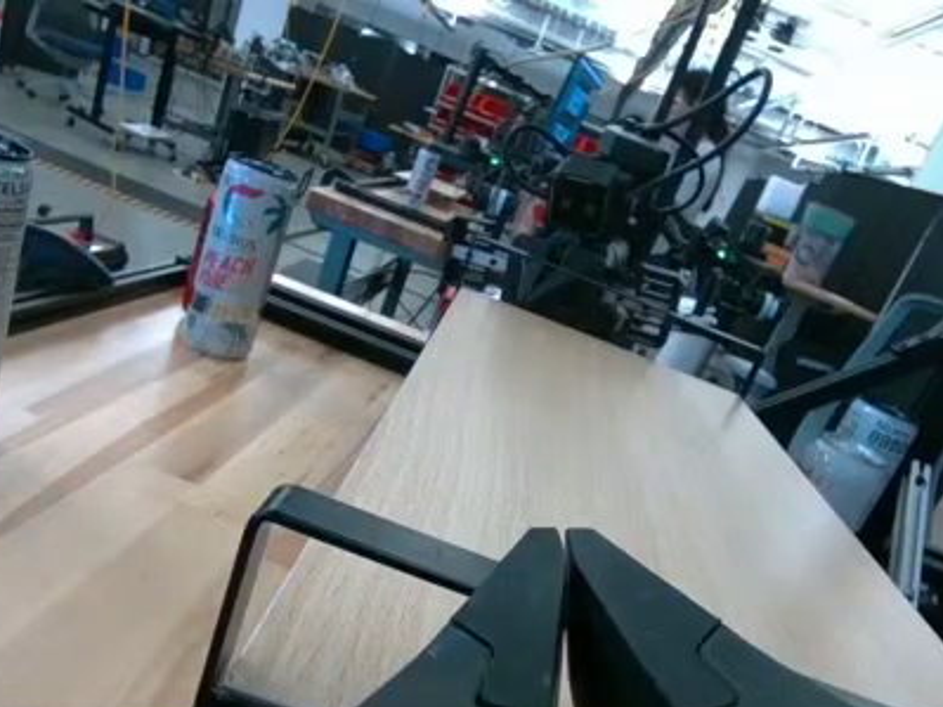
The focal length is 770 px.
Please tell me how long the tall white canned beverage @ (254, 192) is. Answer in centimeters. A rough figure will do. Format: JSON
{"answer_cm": 15}
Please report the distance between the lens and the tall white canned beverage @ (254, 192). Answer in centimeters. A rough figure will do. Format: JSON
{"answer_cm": 57}
